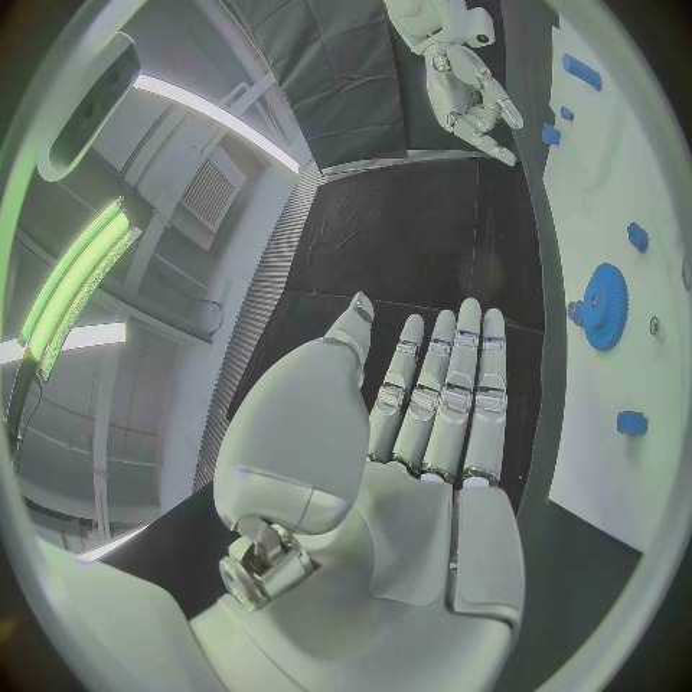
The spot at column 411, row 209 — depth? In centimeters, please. Roughly 86.8cm.
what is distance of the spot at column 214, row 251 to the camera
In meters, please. Close to 1.969m.
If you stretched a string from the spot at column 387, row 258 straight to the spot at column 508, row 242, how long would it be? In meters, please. Looks like 0.539m.
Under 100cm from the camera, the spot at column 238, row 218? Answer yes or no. No
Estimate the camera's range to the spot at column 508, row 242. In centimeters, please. Approximately 58.4cm.
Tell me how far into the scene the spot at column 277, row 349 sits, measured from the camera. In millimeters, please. Close to 1135mm.
